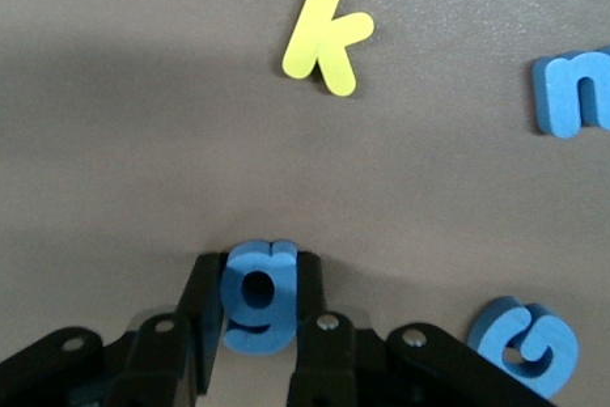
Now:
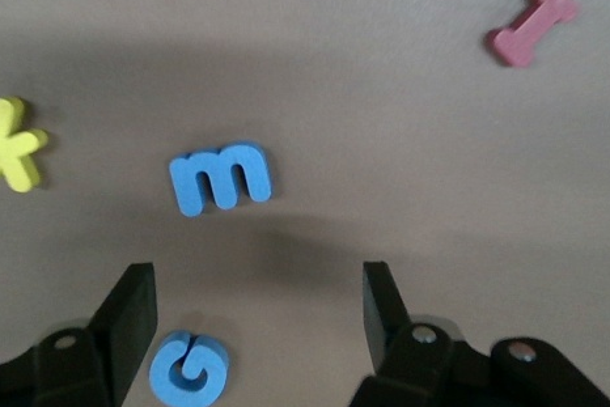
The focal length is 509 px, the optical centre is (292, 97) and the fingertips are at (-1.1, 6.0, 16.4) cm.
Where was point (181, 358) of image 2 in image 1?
[523, 331]
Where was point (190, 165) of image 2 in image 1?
[573, 68]
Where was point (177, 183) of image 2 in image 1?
[553, 92]
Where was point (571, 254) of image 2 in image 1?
out of view
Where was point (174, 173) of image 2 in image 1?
[551, 77]
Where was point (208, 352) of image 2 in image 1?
[559, 324]
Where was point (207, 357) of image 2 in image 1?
[556, 331]
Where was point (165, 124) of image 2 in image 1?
[519, 21]
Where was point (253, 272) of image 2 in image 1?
out of view
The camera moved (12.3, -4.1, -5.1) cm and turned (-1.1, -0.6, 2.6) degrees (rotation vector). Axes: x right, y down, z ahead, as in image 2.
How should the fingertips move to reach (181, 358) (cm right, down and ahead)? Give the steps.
Same point in image 1: (523, 331)
Lens distortion: small
With the camera's turn undone = (523, 331) rotated by (1.1, 0.6, -2.6) degrees = (538, 310)
Disparity in x = 538 - 181 = 357 px
Pixels from centre = 538 - 292 = 246 px
Depth = (focal length * move right - pixels from centre * move ahead) / disparity = (509 * 12.3 - 246 * (-5.1)) / 357 = (6260.7 - (-1254.6)) / 357 = 7515.3 / 357 = 21.1 cm
Right of the camera = (x - centre x) * depth / focal length = (181 - 292) * 21.1 / 509 = -4.6 cm
Down from the camera = (y - centre y) * depth / focal length = (358 - 97) * 21.1 / 509 = 10.8 cm
Offset = (right, down, depth) - fingertips = (-4.6, 10.8, 21.1) - (-1.1, 6.0, 16.4) = (-3.5, 4.8, 4.7) cm
Between the fingers? no
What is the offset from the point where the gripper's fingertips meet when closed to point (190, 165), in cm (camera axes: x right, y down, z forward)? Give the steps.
Same point in image 1: (573, 68)
Lens distortion: small
With the camera's turn undone = (573, 68) rotated by (1.1, 0.6, -2.6) degrees = (579, 45)
Disparity in x = 579 - 190 = 389 px
Pixels from centre = 579 - 292 = 287 px
Depth = (focal length * move right - pixels from centre * move ahead) / disparity = (509 * 12.3 - 287 * (-5.1)) / 389 = (6260.7 - (-1463.7)) / 389 = 7724.4 / 389 = 19.9 cm
Right of the camera = (x - centre x) * depth / focal length = (190 - 292) * 19.9 / 509 = -4.0 cm
Down from the camera = (y - centre y) * depth / focal length = (165 - 97) * 19.9 / 509 = 2.7 cm
Offset = (right, down, depth) - fingertips = (-4.0, 2.7, 19.9) - (-1.1, 6.0, 16.4) = (-2.9, -3.3, 3.5) cm
Between the fingers? no
